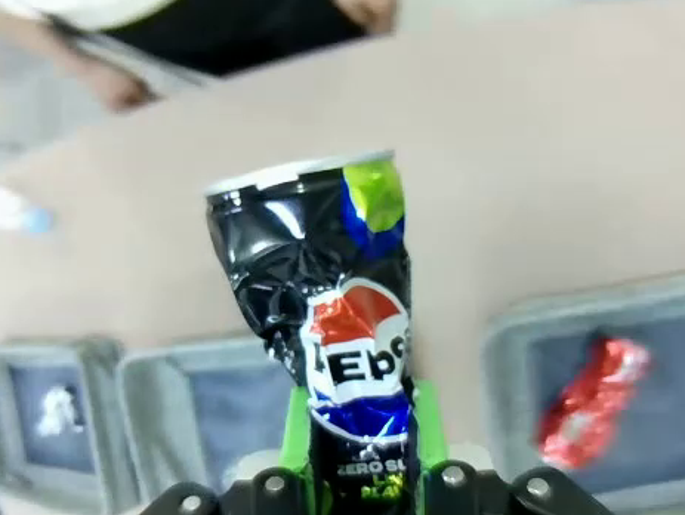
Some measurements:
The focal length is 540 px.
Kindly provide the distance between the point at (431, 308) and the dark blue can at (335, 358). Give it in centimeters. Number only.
40.0
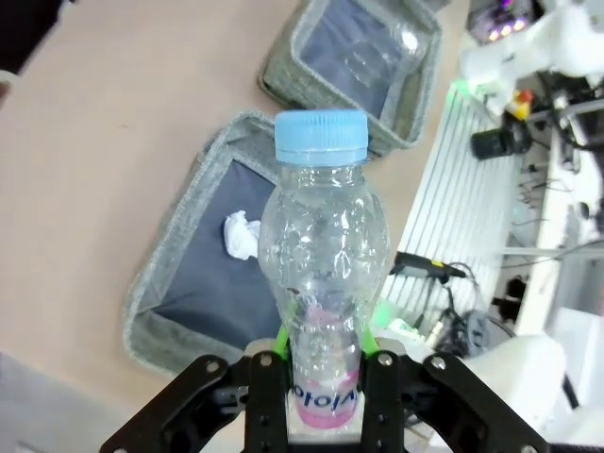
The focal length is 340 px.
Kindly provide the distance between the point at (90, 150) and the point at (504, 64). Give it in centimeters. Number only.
90.0
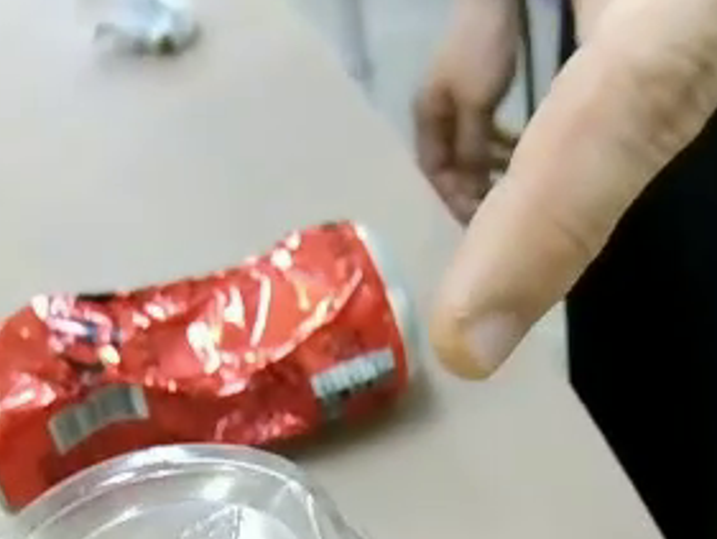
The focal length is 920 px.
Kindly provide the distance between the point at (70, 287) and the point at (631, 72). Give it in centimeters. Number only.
26.6
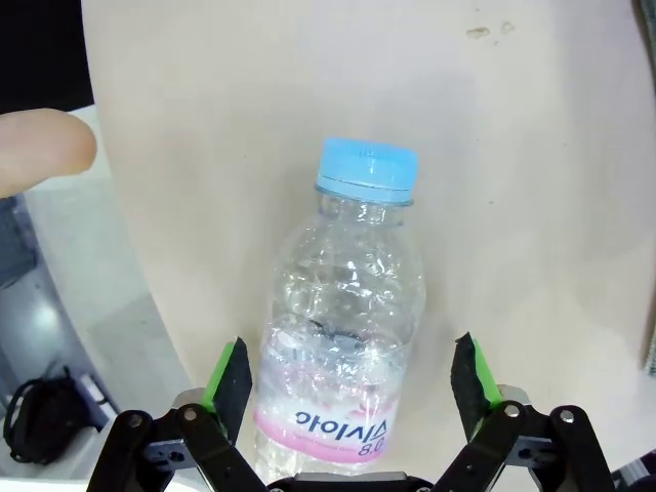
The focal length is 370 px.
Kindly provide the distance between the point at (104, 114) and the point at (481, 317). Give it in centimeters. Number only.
19.5
